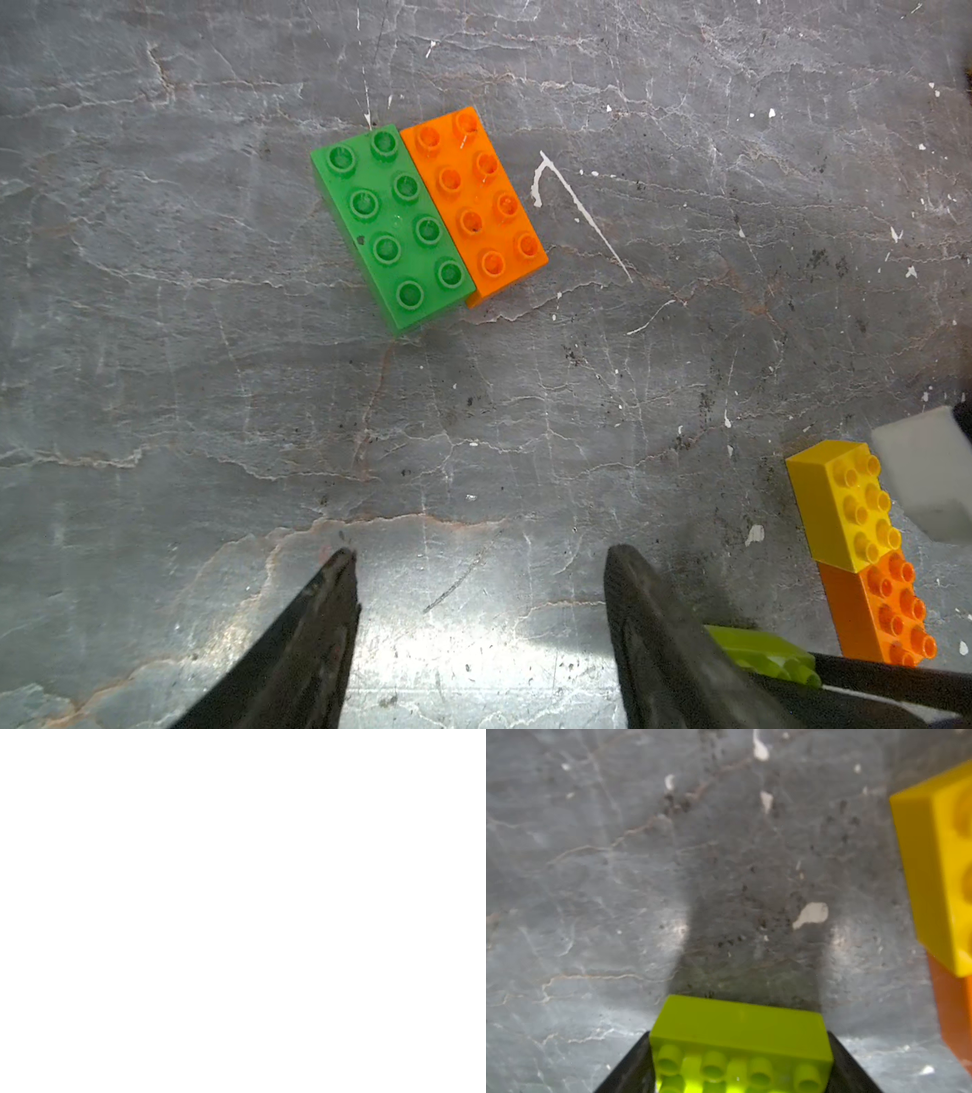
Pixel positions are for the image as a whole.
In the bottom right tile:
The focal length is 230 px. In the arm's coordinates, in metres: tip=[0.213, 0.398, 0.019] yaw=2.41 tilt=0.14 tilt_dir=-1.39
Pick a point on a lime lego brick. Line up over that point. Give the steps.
Lime lego brick: at (740, 1047)
Going straight down, the gripper lands at: (742, 1042)
Gap right in the picture ≈ 0.001 m
Gap up in the picture ≈ 0.011 m (measured in the arm's xy plane; from this camera angle, the point appears below the landing spot)
Picture right, in the arm's axes = (cos(yaw), sin(yaw)) = (cos(2.41), sin(2.41)) = (-0.744, 0.668)
Picture up, in the arm's axes = (-sin(yaw), cos(yaw)) = (-0.668, -0.744)
Move = gap right * picture right + gap up * picture up = 0.001 * (-0.744, 0.668) + 0.011 * (-0.668, -0.744) = (-0.008, -0.008) m
New position = tip + move = (0.213, 0.398) + (-0.008, -0.008) = (0.205, 0.390) m
Length of the move = sqrt((-0.008)^2 + (-0.008)^2) = 0.011 m
Lined up to begin with (within 0.02 m)? 0.011 < 0.02, so yes
